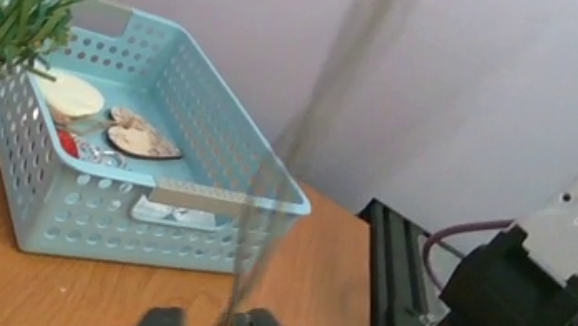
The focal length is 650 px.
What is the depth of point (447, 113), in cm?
74.4
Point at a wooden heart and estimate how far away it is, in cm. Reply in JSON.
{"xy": [133, 137], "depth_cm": 60.3}
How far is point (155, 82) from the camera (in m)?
0.698
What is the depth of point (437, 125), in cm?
75.1
